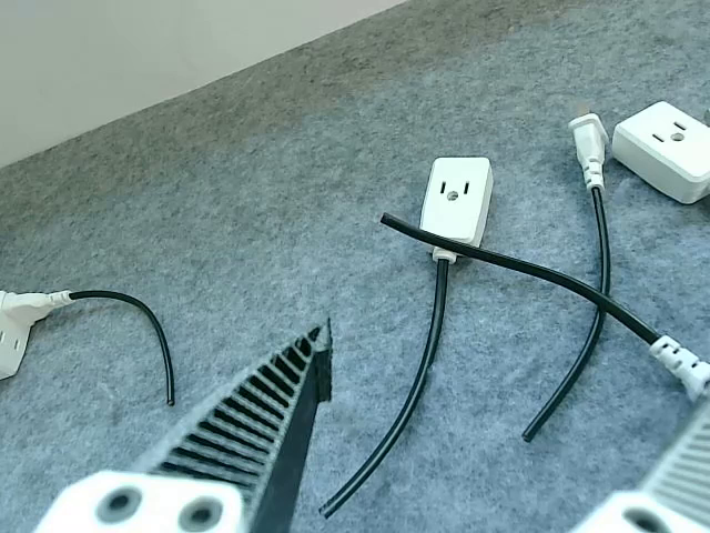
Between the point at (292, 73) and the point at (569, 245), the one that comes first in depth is the point at (569, 245).
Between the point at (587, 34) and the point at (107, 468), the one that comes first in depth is the point at (107, 468).
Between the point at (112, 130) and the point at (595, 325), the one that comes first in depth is the point at (595, 325).
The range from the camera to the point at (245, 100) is 39.7cm.
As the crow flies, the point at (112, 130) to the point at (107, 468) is 30.3cm.
